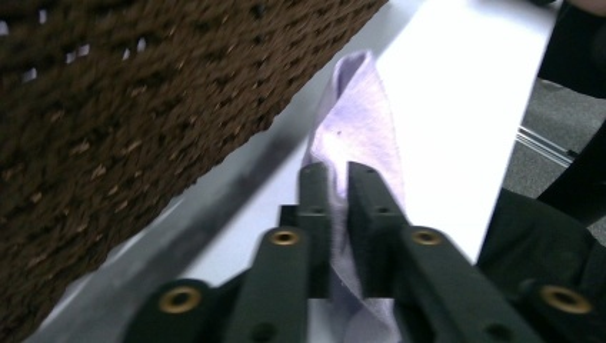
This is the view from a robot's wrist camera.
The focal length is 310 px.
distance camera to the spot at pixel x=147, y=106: 9.6 cm.
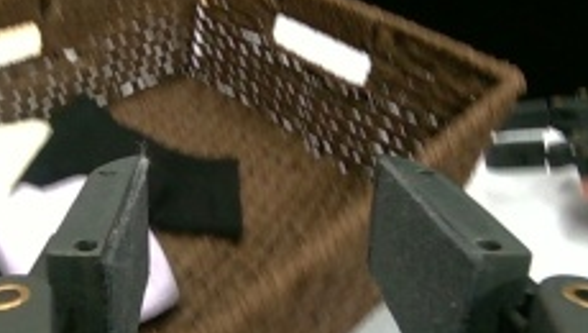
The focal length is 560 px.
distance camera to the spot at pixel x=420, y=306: 8.8 cm.
